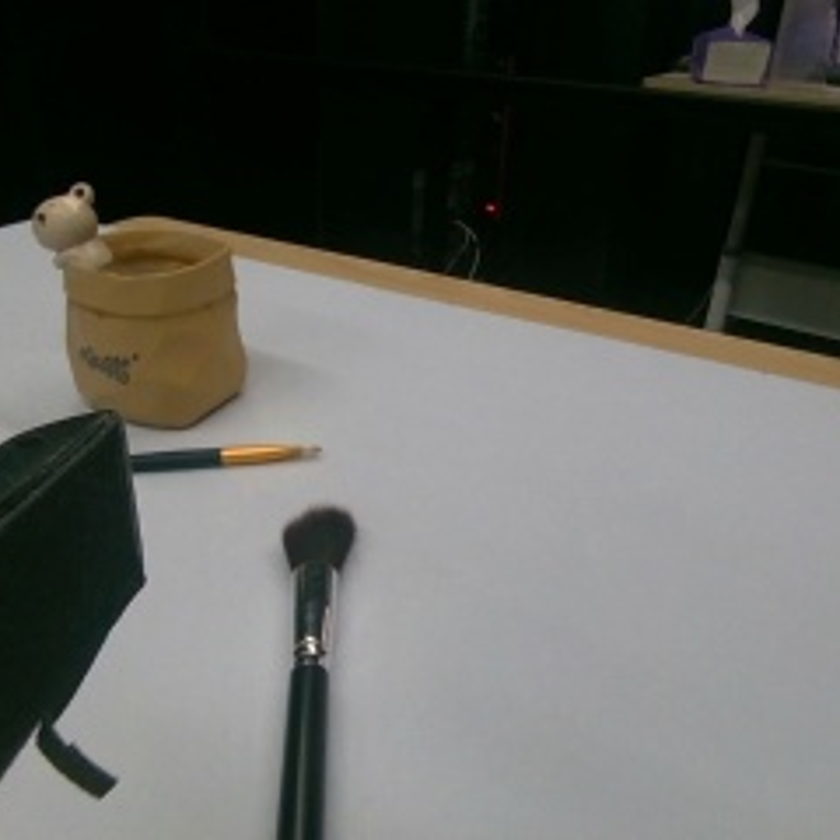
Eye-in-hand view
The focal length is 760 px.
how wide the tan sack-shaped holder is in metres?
0.076
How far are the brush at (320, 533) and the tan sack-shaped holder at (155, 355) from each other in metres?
0.129
